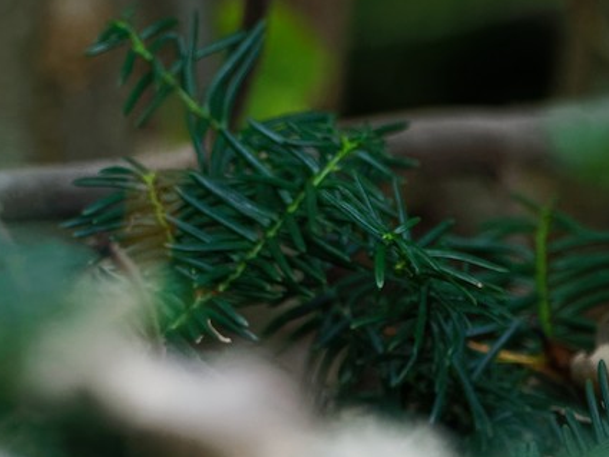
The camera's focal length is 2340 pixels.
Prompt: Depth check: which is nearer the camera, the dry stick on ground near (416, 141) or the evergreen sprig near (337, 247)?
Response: evergreen sprig

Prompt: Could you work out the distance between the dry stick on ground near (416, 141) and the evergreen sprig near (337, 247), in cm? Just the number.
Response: 31.1

